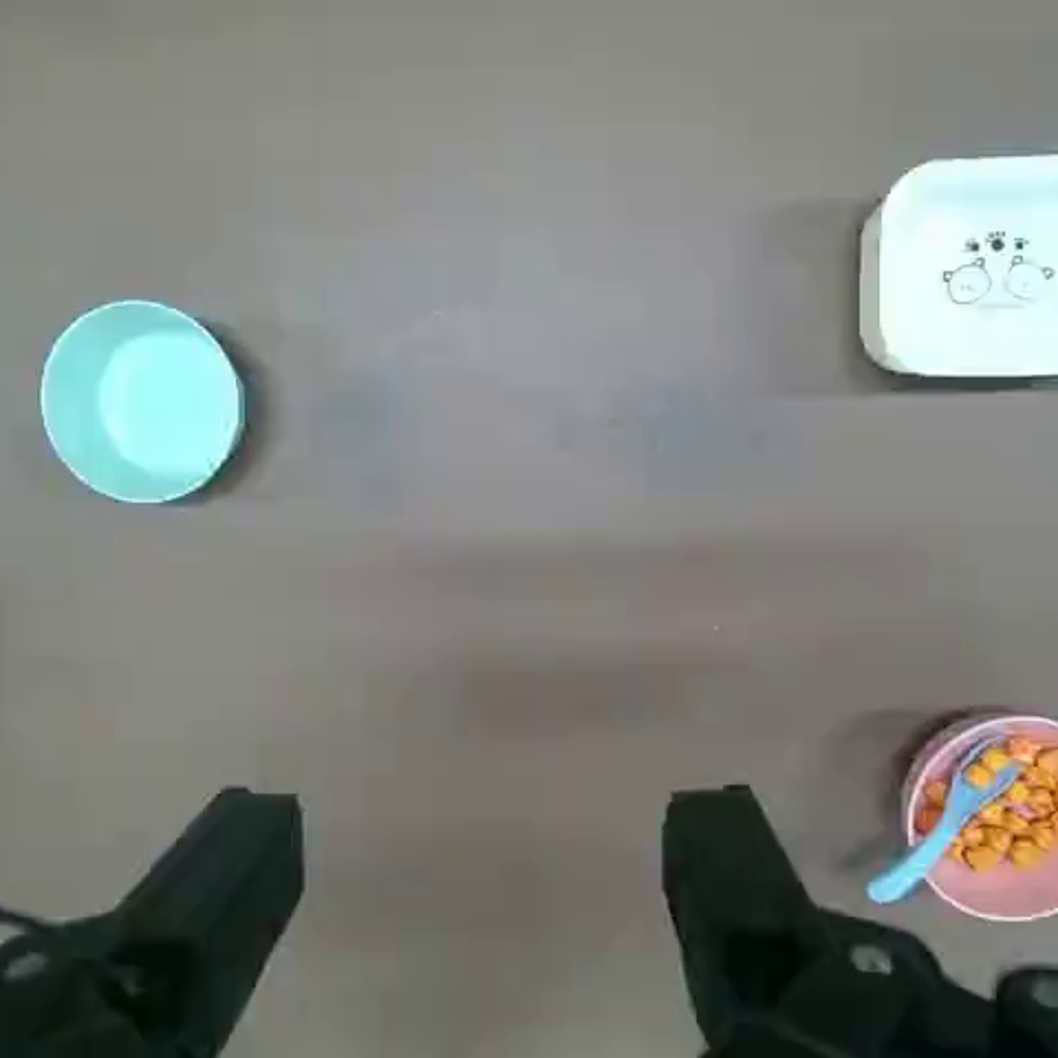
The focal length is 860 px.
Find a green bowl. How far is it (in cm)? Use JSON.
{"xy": [144, 400], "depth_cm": 54.5}
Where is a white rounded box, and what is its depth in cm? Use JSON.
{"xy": [1052, 265], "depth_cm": 47.1}
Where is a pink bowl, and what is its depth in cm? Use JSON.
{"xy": [1019, 891], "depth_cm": 54.8}
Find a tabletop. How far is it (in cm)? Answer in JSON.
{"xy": [494, 618], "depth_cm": 56.8}
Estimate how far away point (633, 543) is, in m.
0.561
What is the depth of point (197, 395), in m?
0.543
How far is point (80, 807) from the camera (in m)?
0.588
